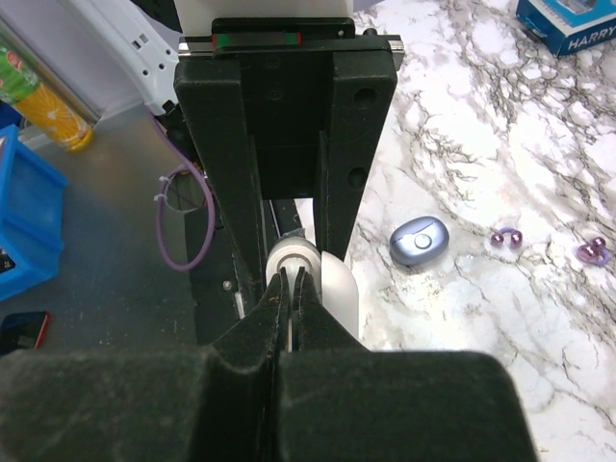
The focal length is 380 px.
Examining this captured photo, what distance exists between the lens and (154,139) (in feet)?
2.10

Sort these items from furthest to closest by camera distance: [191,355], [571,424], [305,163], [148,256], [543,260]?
[148,256] → [543,260] → [571,424] → [305,163] → [191,355]

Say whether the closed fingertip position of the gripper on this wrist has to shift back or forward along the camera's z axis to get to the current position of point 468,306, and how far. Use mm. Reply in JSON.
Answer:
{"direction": "forward", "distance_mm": 232}

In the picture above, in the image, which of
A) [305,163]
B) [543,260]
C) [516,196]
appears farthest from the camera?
[516,196]

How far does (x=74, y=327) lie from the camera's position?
1.618 feet

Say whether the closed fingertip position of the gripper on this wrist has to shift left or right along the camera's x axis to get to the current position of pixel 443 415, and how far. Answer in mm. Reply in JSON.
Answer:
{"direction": "right", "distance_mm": 17}

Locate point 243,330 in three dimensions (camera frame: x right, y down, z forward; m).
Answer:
(-0.016, 0.023, 0.090)

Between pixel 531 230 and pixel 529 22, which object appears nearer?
pixel 531 230

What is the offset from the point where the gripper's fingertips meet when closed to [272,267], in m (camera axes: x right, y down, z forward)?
(-0.010, -0.006, 0.008)

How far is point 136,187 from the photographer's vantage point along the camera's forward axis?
595mm

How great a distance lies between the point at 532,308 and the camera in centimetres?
36.5

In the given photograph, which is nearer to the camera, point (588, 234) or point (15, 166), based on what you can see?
point (588, 234)

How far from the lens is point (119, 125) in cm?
68.8

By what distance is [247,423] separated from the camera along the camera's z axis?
56 mm

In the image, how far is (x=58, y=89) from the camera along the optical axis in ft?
2.11

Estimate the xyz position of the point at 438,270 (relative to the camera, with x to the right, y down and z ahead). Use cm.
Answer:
(13.8, 4.1, 40.7)

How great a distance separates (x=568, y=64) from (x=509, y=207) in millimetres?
241

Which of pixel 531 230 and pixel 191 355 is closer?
pixel 191 355

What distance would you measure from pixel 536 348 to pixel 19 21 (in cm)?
82.4

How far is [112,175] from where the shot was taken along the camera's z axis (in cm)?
62.4

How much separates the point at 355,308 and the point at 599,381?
12.01 inches

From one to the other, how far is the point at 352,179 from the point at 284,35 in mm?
57

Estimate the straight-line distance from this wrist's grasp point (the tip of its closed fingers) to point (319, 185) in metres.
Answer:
0.04

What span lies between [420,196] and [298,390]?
45.0cm

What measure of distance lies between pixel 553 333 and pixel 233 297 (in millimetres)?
337

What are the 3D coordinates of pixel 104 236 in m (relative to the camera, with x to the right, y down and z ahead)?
(-0.308, 0.005, 0.561)

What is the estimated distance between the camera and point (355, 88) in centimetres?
12.2
